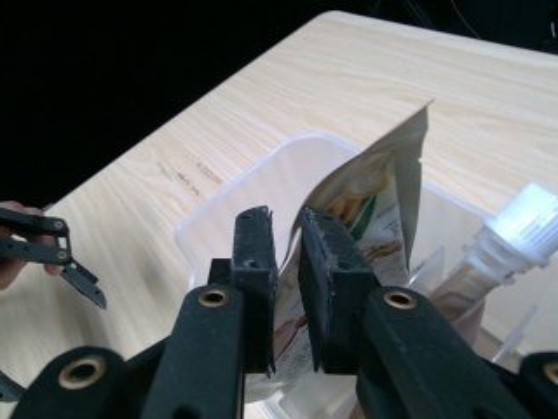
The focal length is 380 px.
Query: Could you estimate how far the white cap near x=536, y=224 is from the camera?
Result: 11.0 cm.
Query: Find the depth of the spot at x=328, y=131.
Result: 40.3 cm.
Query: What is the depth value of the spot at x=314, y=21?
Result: 55.8 cm.
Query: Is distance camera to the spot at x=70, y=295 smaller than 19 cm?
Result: No.
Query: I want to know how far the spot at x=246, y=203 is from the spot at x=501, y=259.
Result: 18.2 cm.
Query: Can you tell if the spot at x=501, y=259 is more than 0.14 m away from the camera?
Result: No.
